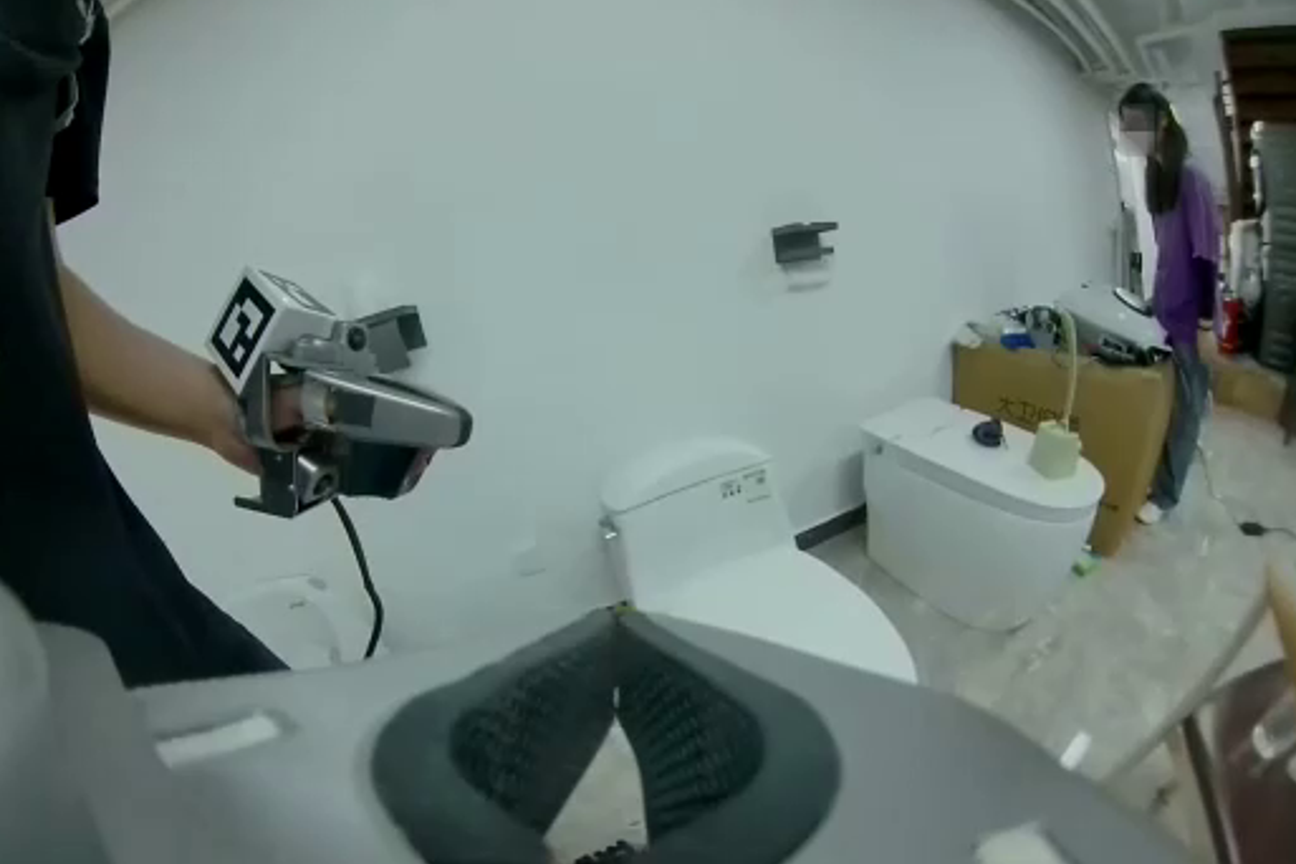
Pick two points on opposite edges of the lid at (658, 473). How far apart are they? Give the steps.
Real span ≈ 33.1 cm
Endpoints: (602, 493), (745, 444)
Apparent span = √((745 − 602)² + (493 − 444)²) = 151 px
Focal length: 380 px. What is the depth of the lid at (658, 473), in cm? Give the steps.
Depth = focal length × real span / apparent span = 380 × 33.1 / 151 = 83.3 cm
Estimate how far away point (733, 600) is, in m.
0.697
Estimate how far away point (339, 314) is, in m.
0.792
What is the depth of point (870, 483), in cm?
109.9
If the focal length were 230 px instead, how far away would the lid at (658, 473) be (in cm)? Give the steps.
Depth = focal length × real span / apparent span = 230 × 33.1 / 151 = 50.4 cm
